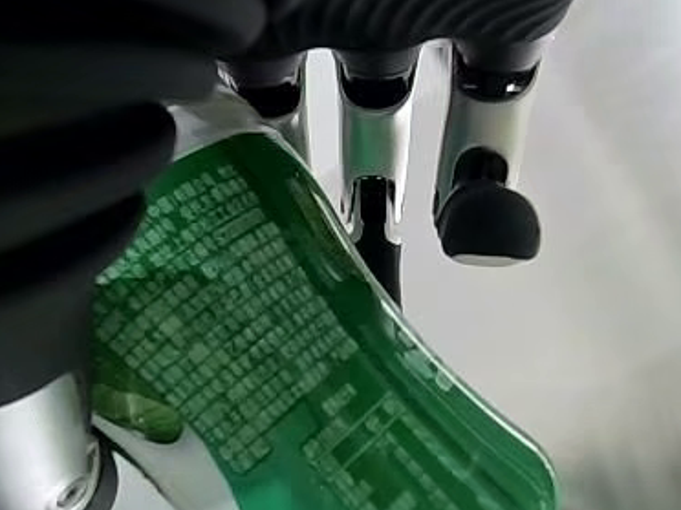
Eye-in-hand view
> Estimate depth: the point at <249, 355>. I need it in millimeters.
From where the picture was taken, the point at <249, 355> is about 100 millimeters away.
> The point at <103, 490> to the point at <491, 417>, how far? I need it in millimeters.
Taking depth into account, the point at <103, 490> and the point at <491, 417> are 73 millimeters apart.
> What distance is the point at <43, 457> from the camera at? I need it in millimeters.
The point at <43, 457> lies at roughly 79 millimeters from the camera.
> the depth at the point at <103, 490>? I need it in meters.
In this image, the depth of the point at <103, 490> is roughly 0.101 meters.
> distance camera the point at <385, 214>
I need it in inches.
Measured from the camera, the point at <385, 214> is 6.3 inches away.
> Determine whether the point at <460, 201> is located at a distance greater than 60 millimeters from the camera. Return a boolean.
true
